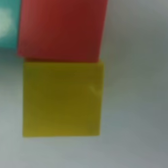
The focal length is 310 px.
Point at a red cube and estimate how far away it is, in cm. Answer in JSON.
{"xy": [64, 17], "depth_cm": 14.7}
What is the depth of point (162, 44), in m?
0.193
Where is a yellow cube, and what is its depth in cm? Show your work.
Pixel: (62, 99)
Edge pixels: (23, 98), (102, 98)
Apparent size = 102 - 23 = 79 px
Physical size: about 4.0 cm
Depth = focal length * physical size / apparent size = 310 * 4.0 / 79 = 15.7 cm
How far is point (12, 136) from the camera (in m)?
0.198
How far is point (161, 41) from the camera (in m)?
0.193
